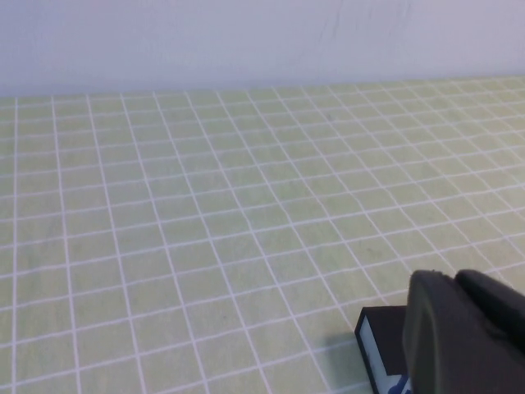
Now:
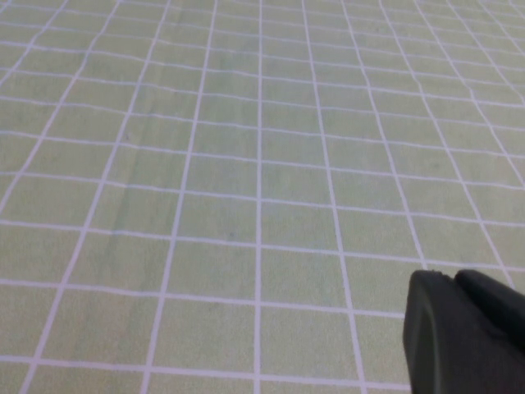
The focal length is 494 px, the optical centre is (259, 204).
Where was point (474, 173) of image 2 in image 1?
[254, 313]
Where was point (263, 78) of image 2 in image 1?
[71, 265]
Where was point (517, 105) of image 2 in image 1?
[285, 224]
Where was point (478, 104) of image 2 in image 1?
[255, 233]
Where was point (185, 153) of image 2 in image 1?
[9, 385]
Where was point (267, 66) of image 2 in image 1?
[73, 248]
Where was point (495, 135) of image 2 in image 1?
[269, 265]
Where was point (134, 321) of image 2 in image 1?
out of view
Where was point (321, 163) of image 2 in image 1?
[131, 350]
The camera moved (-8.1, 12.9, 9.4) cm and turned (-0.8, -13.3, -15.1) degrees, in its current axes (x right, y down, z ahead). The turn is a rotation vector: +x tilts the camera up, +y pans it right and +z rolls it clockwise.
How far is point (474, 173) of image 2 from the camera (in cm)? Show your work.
Match in image 1: (254, 313)
Lens distortion: small
Corrected for the turn = (254, 313) rotated by (0.8, 13.3, 15.1) degrees = (341, 318)
Parallax in y = 318 - 173 = 145 px
Pixels from centre = 318 - 204 = 114 px
Depth = (focal length · move down - pixels from centre · move ahead) / parallax = (494 · 12.9 - 114 · 9.4) / 145 = (6372.6 - 1071.6) / 145 = 5301 / 145 = 36.6 cm
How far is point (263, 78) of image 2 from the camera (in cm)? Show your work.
Match in image 1: (71, 265)
Lens distortion: small
Corrected for the turn = (71, 265) rotated by (0.8, 13.3, 15.1) degrees = (185, 221)
Parallax in y = 221 - 78 = 143 px
Pixels from centre = 221 - 204 = 17 px
Depth = (focal length · move down - pixels from centre · move ahead) / parallax = (494 · 12.9 - 17 · 9.4) / 143 = (6372.6 - 159.8) / 143 = 6212.8 / 143 = 43.4 cm
